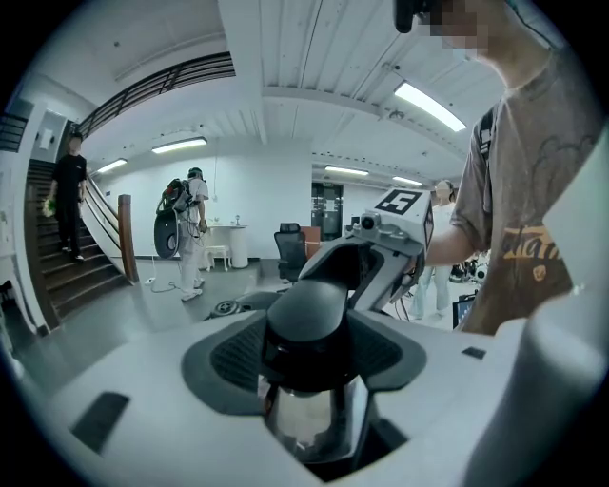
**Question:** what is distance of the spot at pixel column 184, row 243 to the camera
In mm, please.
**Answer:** 1310 millimeters

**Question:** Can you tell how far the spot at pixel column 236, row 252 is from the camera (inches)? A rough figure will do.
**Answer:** 90 inches

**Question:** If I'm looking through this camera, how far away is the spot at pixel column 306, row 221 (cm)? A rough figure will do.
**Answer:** 287 centimeters

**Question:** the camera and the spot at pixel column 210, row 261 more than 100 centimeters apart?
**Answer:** yes

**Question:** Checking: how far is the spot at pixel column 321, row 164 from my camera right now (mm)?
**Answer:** 3468 millimeters

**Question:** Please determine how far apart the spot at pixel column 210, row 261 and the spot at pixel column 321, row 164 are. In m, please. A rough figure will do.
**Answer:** 3.40 meters

